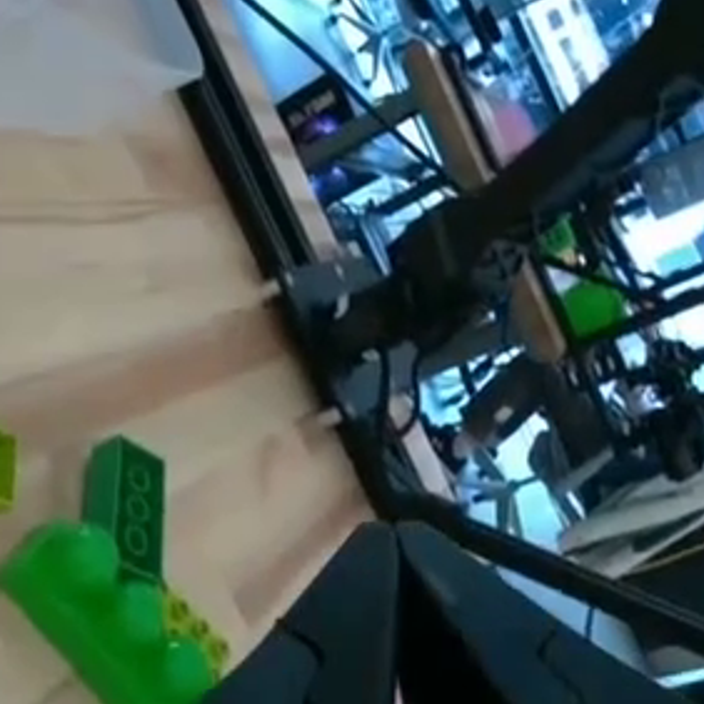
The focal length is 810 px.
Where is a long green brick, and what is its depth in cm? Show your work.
Position in the image: (126, 475)
Endpoints: (83, 509), (163, 509)
Span in the image = 163 - 83 = 80 px
Physical span ≈ 3.7 cm
Depth = focal length * physical span / span in the image = 810 * 3.7 / 80 = 37.5 cm
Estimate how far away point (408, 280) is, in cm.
59.9
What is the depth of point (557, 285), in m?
2.02
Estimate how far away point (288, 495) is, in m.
0.53
